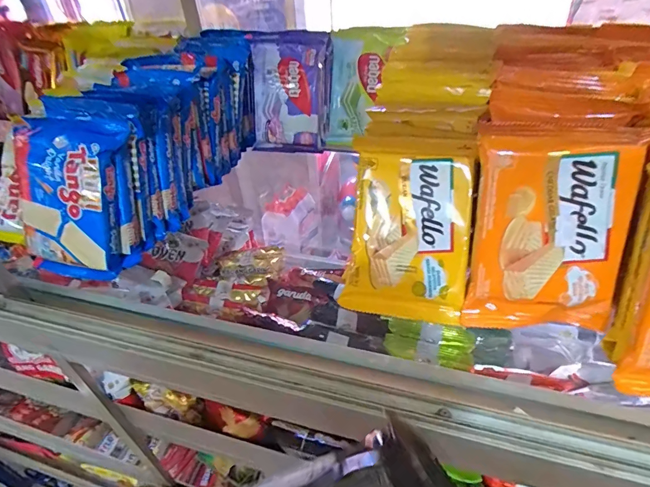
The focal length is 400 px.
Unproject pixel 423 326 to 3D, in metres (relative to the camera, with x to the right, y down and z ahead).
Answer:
(0.125, 0.104, 0.504)

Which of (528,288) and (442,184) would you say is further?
(442,184)

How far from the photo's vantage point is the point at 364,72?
1.688 feet

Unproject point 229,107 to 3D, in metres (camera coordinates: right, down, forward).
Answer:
(-0.115, -0.165, 0.489)

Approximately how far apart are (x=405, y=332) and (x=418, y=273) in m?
0.215

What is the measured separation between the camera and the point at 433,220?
0.996ft

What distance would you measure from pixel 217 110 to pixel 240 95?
0.056 meters

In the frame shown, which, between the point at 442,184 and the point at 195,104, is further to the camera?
the point at 195,104

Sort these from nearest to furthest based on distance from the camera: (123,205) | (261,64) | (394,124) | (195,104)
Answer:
(394,124) → (123,205) → (195,104) → (261,64)

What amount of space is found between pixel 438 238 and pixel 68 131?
32.2 centimetres

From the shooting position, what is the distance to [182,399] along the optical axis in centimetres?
48.1

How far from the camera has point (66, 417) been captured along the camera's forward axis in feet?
3.631

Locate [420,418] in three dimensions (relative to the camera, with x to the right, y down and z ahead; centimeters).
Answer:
(6.0, 11.0, 25.1)

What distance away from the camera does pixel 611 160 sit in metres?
0.237

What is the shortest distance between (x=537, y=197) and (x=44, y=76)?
0.712 metres

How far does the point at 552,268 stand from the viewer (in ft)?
0.872

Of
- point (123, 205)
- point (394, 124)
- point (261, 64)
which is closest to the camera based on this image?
point (394, 124)

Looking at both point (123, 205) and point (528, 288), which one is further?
point (123, 205)

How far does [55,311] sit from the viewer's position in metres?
0.349

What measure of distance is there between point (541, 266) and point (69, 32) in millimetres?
710

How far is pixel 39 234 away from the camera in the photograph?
0.372 m

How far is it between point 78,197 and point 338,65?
0.338m

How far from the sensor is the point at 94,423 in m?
1.079
